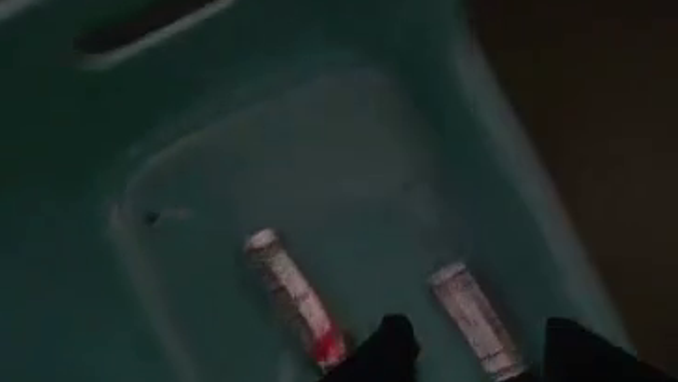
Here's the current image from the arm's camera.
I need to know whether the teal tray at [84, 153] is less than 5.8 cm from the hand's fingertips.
no
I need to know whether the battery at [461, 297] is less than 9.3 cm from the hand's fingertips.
yes
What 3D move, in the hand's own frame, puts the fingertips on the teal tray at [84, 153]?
left: 8.2 cm; up: 2.9 cm; forward: 3.0 cm
